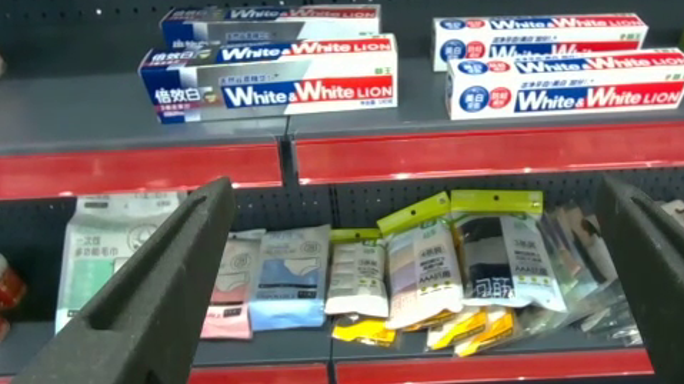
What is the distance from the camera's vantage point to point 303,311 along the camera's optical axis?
0.748m

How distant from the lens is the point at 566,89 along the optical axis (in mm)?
398

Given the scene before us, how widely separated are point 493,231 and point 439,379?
0.798 feet

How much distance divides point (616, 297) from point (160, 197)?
2.422ft

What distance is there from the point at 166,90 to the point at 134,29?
277 mm

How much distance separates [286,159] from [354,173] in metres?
0.064

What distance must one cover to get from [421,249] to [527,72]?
415mm

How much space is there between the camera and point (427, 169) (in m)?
0.419

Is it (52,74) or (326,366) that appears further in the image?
(326,366)

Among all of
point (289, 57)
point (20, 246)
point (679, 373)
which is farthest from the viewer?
point (20, 246)

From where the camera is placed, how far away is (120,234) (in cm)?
77.8

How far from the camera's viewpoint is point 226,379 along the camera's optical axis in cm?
73.7

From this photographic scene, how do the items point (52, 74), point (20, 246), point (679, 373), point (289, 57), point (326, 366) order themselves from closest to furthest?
point (679, 373), point (289, 57), point (52, 74), point (326, 366), point (20, 246)

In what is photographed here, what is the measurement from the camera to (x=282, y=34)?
49.4 centimetres

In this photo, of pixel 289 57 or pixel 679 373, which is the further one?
pixel 289 57

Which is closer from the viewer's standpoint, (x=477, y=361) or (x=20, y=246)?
(x=477, y=361)

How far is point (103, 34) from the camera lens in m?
0.645

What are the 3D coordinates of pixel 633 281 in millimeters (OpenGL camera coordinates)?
(68, -21, -105)

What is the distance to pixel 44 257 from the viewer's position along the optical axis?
0.913 m

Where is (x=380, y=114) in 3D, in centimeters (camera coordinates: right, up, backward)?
(3.6, 7.0, -43.6)

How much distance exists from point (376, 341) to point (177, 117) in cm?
45.8

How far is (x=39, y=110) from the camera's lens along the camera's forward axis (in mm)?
501

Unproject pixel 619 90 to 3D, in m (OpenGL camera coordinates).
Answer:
(0.241, 0.088, -0.399)
